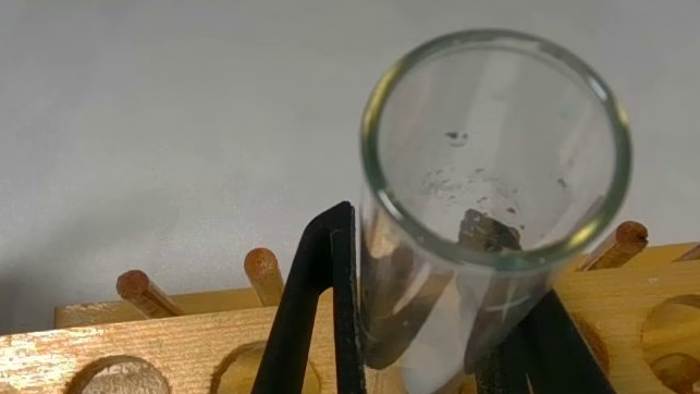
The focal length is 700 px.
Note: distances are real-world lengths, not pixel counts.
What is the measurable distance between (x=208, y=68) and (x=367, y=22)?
2.62 inches

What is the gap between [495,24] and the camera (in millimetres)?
288

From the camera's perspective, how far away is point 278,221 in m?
0.253

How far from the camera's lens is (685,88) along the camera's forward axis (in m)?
0.274

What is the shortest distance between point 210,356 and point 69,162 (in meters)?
0.153

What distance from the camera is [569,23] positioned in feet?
0.944

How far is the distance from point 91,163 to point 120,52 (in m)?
0.050

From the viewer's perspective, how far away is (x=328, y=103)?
27.5cm

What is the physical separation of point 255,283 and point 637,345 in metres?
0.086

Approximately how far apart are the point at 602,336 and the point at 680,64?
17.5 centimetres

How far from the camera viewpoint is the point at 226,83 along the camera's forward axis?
0.280 meters

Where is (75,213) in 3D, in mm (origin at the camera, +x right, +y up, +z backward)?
(-101, -6, -258)

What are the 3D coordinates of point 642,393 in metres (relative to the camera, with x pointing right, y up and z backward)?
(0.060, -0.040, -0.139)

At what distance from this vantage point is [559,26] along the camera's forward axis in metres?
0.287

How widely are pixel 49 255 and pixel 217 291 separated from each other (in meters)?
0.068

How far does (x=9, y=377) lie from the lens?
143mm

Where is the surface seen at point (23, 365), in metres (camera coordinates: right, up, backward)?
(-0.068, -0.035, -0.144)

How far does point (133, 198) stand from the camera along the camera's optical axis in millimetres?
260
